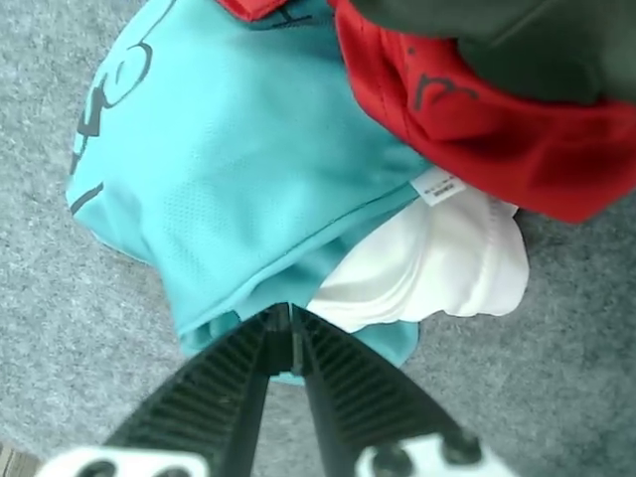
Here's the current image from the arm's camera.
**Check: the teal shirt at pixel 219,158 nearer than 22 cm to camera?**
yes

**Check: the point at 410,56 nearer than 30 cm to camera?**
yes

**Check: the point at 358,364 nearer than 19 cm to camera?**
yes

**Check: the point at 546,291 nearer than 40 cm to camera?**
yes

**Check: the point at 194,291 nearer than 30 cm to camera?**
yes

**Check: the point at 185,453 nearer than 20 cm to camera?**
yes

